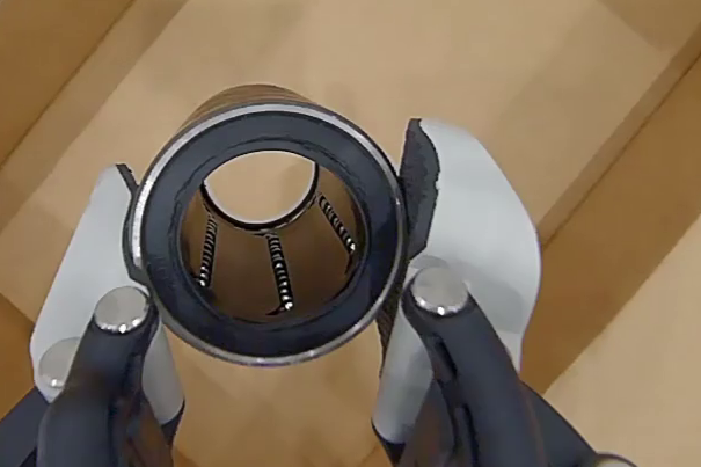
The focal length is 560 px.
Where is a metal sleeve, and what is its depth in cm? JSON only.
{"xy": [269, 277], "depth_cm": 12.1}
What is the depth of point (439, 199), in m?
0.100
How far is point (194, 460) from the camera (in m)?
0.236
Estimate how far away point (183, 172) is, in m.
0.102
